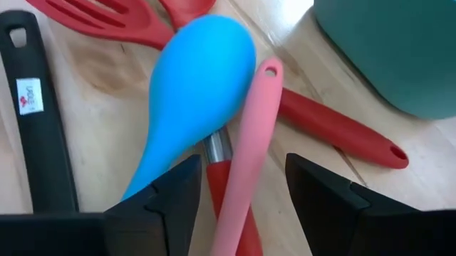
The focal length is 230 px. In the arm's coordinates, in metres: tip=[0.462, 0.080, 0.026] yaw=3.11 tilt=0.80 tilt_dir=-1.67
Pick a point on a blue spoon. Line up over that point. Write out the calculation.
Blue spoon: at (204, 67)
Where the gripper would land: (248, 166)
Gap right in the image ≈ -0.023 m
Gap up in the image ≈ 0.047 m
Image right, in the arm's axes = (cos(yaw), sin(yaw)) = (cos(3.11), sin(3.11)) = (-1.000, 0.032)
Image up, in the arm's axes = (-sin(yaw), cos(yaw)) = (-0.032, -1.000)
Move = gap right · image right + gap up · image up = -0.023 · (-1.000, 0.032) + 0.047 · (-0.032, -1.000) = (0.021, -0.048) m
Goal = tip + move = (0.462, 0.080) + (0.021, -0.048) = (0.483, 0.032) m
Distance to move = √(0.021² + (-0.048)²) = 0.052 m
Lined up to begin with (within 0.02 m)? 0.052 ≥ 0.02, so no
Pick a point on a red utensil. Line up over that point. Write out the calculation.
Red utensil: at (322, 121)
Where the gripper would land: (248, 166)
Gap right in the image ≈ 0.053 m
Gap up in the image ≈ 0.037 m
Image right, in the arm's axes = (cos(yaw), sin(yaw)) = (cos(3.11), sin(3.11)) = (-1.000, 0.032)
Image up, in the arm's axes = (-sin(yaw), cos(yaw)) = (-0.032, -1.000)
Move = gap right · image right + gap up · image up = 0.053 · (-1.000, 0.032) + 0.037 · (-0.032, -1.000) = (-0.054, -0.035) m
Goal = tip + move = (0.462, 0.080) + (-0.054, -0.035) = (0.408, 0.045) m
Distance to move = √((-0.054)² + (-0.035)²) = 0.064 m
Lined up to begin with (within 0.02 m)? 0.064 ≥ 0.02, so no
